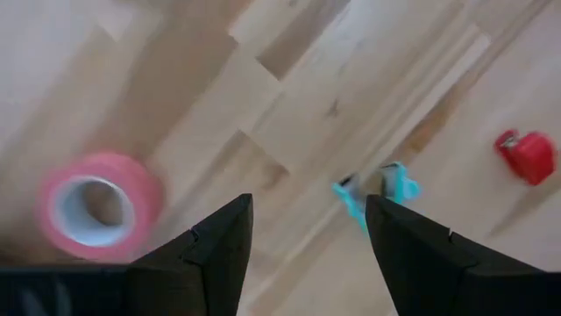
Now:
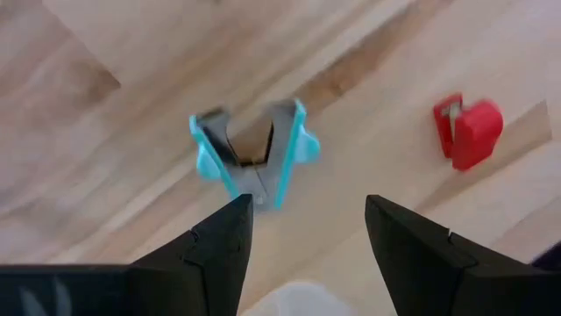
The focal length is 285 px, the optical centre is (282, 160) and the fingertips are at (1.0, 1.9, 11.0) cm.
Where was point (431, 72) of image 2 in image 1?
[485, 120]
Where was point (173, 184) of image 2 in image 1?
[323, 228]
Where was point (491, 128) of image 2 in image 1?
[544, 150]
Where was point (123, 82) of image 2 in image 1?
[290, 170]
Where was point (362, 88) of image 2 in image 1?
[434, 142]
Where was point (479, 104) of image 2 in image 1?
[529, 135]
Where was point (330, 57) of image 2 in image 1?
[409, 128]
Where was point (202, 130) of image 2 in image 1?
[345, 189]
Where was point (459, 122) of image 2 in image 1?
[516, 151]
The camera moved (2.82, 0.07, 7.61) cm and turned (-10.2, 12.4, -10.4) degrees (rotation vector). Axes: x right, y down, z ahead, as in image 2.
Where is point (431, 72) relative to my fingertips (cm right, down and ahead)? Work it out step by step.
In image 1: (485, 120)
Lens distortion: small
Without the rotation = (485, 120) rotated by (10.2, -12.4, 10.4) degrees = (415, 104)
Parallax in y = 104 − 72 = 32 px
Pixels from centre = 104 − 160 = -56 px
Depth = (focal length × move down − pixels from centre × move ahead) / parallax = (285 × 0.07 − (-56) × 7.61) / 32 = (19.95 − (-426.16)) / 32 = 446.11 / 32 = 13.9 cm
Right of the camera = (x − centre x) × depth / focal length = (431 − 282) × 13.9 / 285 = 7.3 cm
Down from the camera = (y − centre y) × depth / focal length = (72 − 160) × 13.9 / 285 = -4.3 cm
From the fingertips = (right, down, depth) − fingertips = (7.3, -4.3, 13.9) − (1.0, 1.9, 11.0) = (6.3, -6.2, 2.9) cm
Between the fingers? no
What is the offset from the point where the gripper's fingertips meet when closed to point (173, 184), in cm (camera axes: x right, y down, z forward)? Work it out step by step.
In image 1: (323, 228)
Lens distortion: small
Without the rotation = (323, 228) rotated by (10.2, -12.4, 10.4) degrees = (253, 176)
Parallax in x = 253 − 173 = 80 px
Pixels from centre = 253 − 282 = -29 px
Depth = (focal length × move right − pixels from centre × move ahead) / parallax = (285 × 2.82 − (-29) × 7.61) / 80 = (803.7 − (-220.69)) / 80 = 1024.39 / 80 = 12.8 cm
Right of the camera = (x − centre x) × depth / focal length = (173 − 282) × 12.8 / 285 = -4.9 cm
Down from the camera = (y − centre y) × depth / focal length = (184 − 160) × 12.8 / 285 = 1.1 cm
From the fingertips = (right, down, depth) − fingertips = (-4.9, 1.1, 12.8) − (1.0, 1.9, 11.0) = (-5.9, -0.8, 1.8) cm
Between the fingers? no
